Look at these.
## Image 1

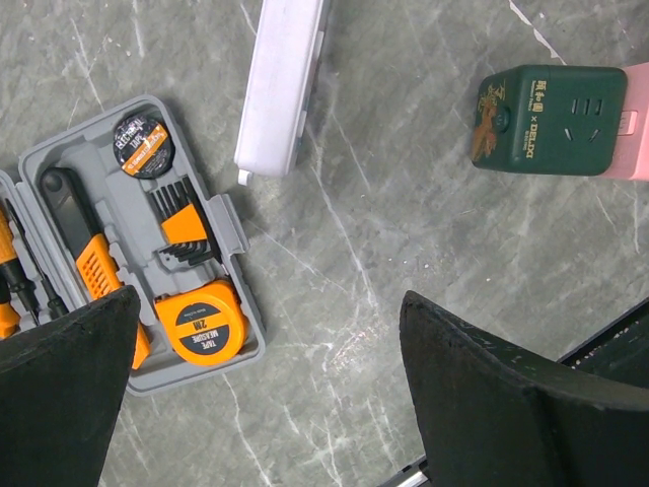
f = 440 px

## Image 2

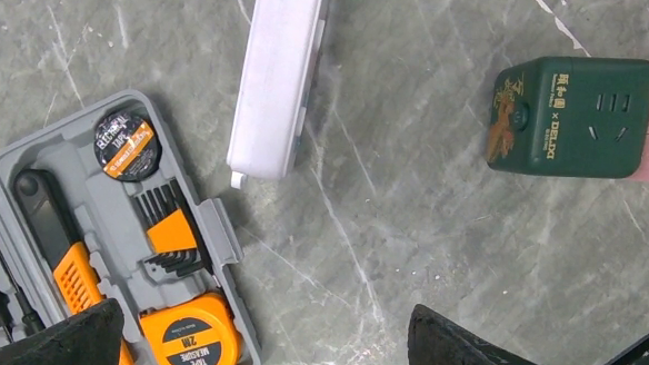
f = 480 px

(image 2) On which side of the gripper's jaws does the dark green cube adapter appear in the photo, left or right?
Right.

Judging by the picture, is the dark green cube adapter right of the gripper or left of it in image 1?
Right.

